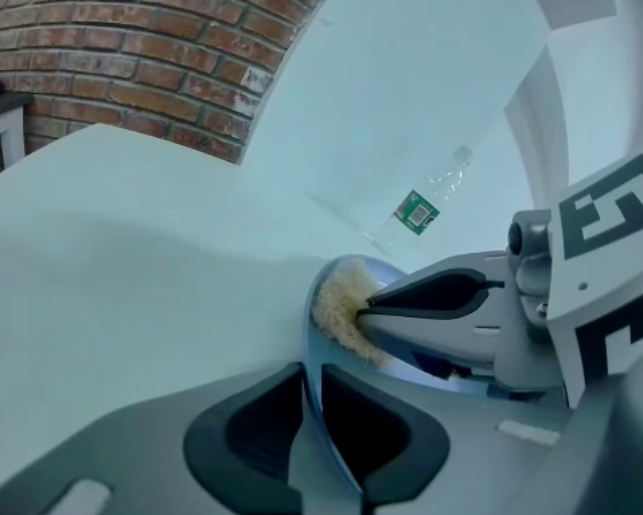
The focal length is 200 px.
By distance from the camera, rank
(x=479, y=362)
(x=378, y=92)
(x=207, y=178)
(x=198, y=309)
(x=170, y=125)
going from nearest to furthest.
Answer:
(x=479, y=362)
(x=198, y=309)
(x=207, y=178)
(x=378, y=92)
(x=170, y=125)

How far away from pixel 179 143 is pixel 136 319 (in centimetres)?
50.7

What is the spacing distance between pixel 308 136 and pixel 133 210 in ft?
0.913

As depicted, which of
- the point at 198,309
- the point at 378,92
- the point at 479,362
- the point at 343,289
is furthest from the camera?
the point at 378,92

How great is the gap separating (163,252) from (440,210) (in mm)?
385

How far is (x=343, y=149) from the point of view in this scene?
0.341m

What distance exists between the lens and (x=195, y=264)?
0.139 meters

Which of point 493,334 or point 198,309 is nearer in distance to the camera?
point 493,334

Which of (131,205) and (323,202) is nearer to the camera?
(131,205)

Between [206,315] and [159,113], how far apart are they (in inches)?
20.82

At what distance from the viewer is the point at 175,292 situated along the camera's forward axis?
115mm

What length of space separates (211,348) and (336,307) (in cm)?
9.1

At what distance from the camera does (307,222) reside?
0.291 m

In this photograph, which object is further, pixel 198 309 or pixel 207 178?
pixel 207 178

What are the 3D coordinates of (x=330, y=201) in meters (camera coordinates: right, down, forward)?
(0.018, -0.115, 0.406)

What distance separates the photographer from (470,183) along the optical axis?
2.044 feet

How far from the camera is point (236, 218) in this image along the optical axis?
208mm

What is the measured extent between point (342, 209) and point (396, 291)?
301 mm

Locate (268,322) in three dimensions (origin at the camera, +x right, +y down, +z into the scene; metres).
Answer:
(-0.039, 0.048, 0.142)

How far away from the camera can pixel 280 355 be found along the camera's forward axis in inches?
5.01

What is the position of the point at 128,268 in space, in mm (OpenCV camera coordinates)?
(-128, 5, 103)

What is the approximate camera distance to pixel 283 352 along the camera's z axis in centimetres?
13.0

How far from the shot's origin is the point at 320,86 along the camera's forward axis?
10.35 inches
